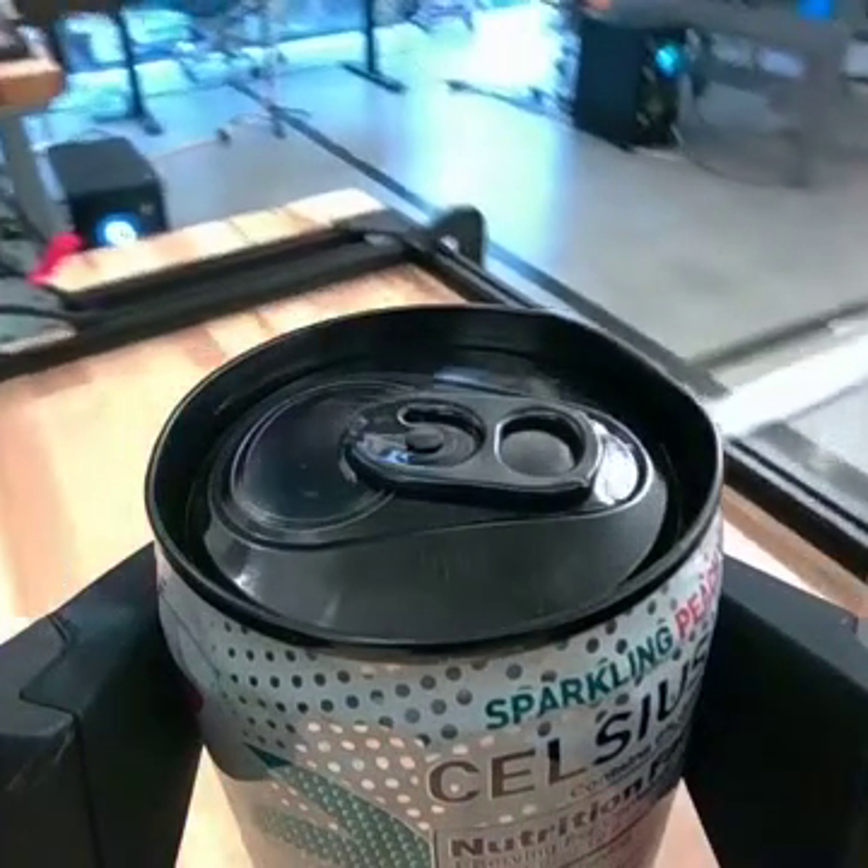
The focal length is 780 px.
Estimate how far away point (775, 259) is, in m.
2.34
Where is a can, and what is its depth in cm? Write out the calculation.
Position in the image: (432, 483)
Edges: (160, 587), (717, 587)
Size in pixels = 717 - 160 = 557 px
True size ≈ 5.2 cm
Depth = focal length × true size / size in pixels = 780 × 5.2 / 557 = 7.3 cm
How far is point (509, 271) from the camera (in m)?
2.39
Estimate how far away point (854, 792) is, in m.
0.06
